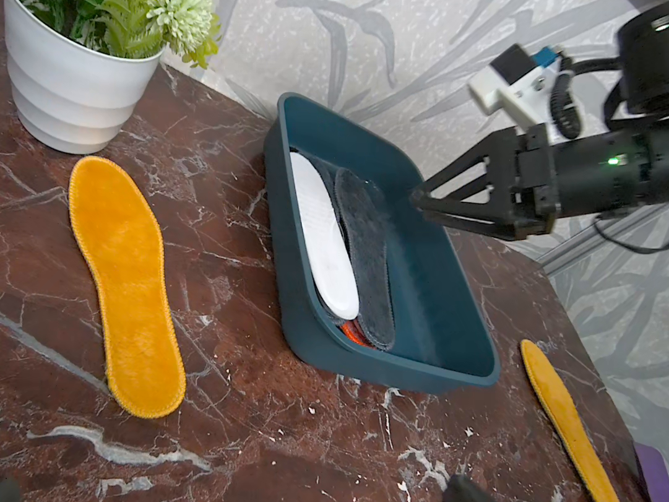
viewer distance to the spot at pixel (554, 458) - 23.4 inches.
measured depth of the spot at pixel (143, 130) - 17.2 inches.
the spot at pixel (538, 99) depth estimate - 15.4 inches.
range the spot at pixel (554, 458) to the spot at pixel (429, 207) - 15.5 inches.
range to the spot at pixel (333, 8) - 22.8 inches.
the spot at pixel (57, 218) compared to the spot at pixel (429, 207), nearer - The spot at pixel (57, 218).
